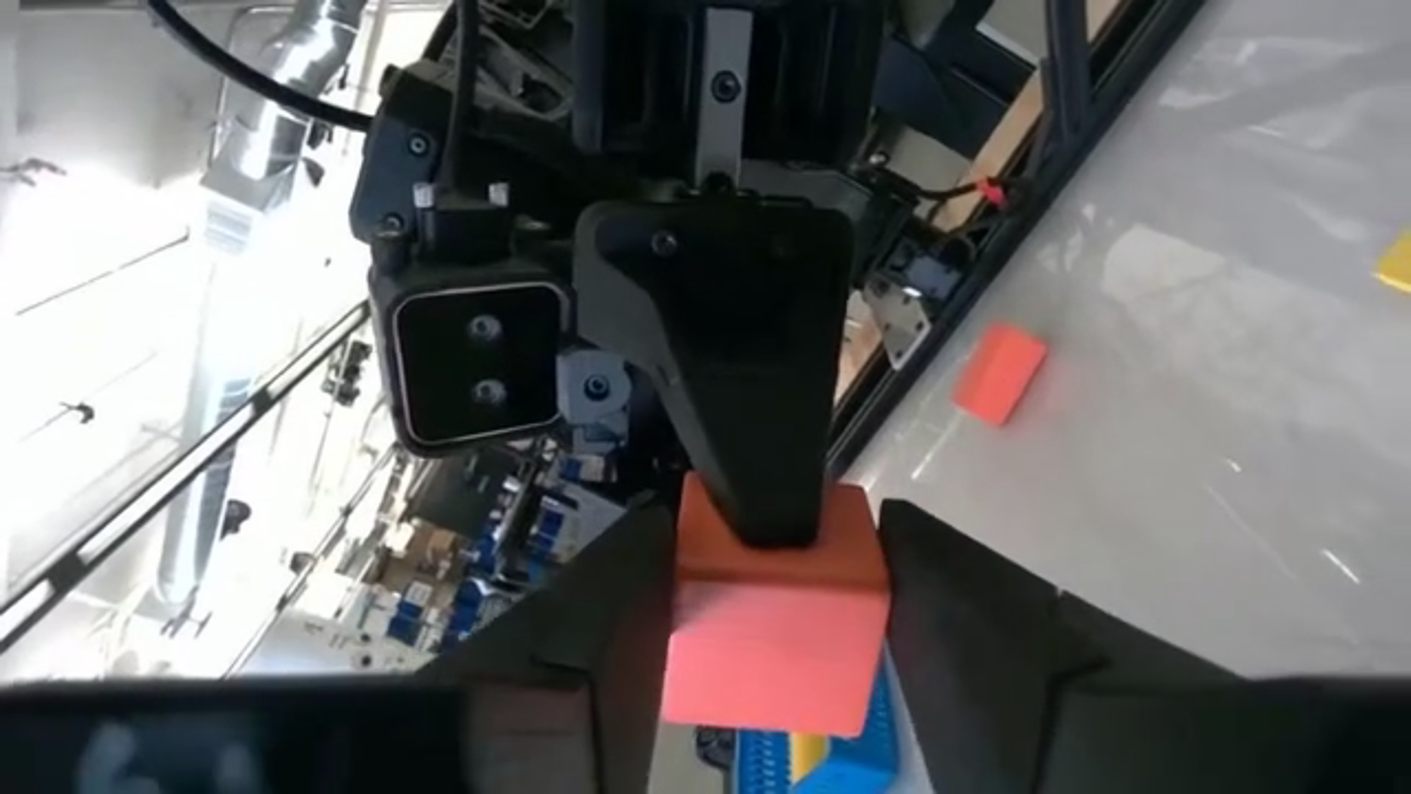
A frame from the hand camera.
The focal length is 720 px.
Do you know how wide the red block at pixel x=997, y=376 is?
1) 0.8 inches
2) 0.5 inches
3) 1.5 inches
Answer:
3
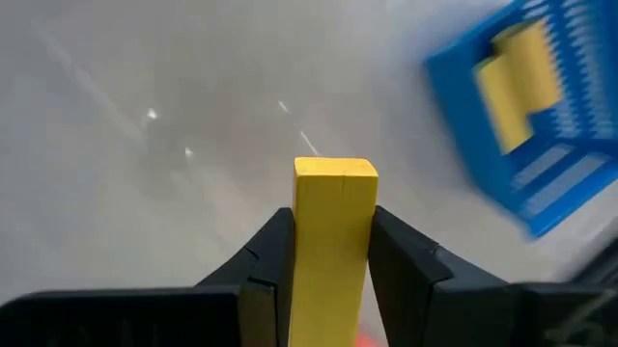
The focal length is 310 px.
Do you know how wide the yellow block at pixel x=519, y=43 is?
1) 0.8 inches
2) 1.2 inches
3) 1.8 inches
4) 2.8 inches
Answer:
2
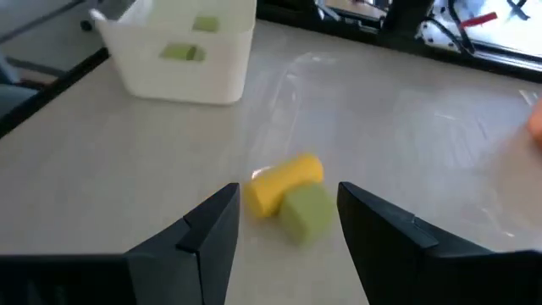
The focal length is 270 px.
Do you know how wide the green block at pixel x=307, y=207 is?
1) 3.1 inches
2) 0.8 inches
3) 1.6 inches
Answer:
3
